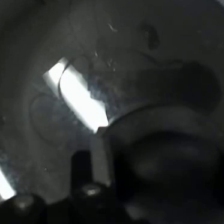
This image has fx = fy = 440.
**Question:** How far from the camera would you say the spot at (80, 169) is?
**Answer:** I'd estimate 14.6 cm.

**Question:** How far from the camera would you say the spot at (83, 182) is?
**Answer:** I'd estimate 13.9 cm.

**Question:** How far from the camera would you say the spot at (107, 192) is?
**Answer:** I'd estimate 12.4 cm.

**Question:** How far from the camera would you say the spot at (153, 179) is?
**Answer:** I'd estimate 15.8 cm.

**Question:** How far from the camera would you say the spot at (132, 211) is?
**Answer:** I'd estimate 15.8 cm.

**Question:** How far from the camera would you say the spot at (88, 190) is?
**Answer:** I'd estimate 12.5 cm.

